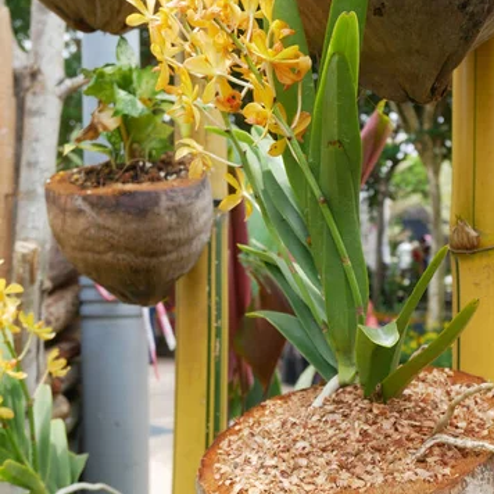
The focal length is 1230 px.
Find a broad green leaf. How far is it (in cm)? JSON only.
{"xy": [340, 206], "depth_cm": 71.4}
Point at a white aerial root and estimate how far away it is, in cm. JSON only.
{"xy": [466, 440], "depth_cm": 67.0}
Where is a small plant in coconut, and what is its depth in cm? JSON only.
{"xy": [383, 433], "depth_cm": 71.0}
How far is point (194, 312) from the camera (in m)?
1.136
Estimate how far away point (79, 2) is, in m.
0.930
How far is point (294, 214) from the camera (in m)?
0.765
